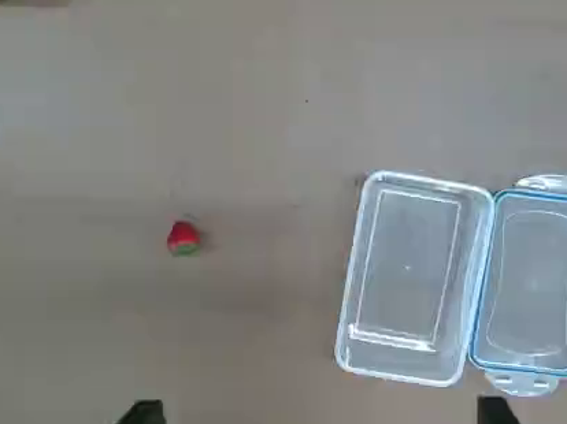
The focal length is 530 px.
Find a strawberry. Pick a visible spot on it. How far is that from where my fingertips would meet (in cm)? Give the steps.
Where the fingertips would meet: pixel (326, 401), depth ≈ 15.6 cm
Strawberry: pixel (185, 238), depth ≈ 56.0 cm
Forward = object depth - fingertip depth = 56.0 - 15.6 = 40.4 cm
Right of the fingertips ≈ -17.1 cm
Down from the fingertips ≈ -3.0 cm
Distance = √(forward² + right² + down²) = √(40.4² + (-17.1)² + (-3.0)²) = 44.0 cm
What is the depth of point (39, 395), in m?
0.598
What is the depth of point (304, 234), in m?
0.582
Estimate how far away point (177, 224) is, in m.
0.571
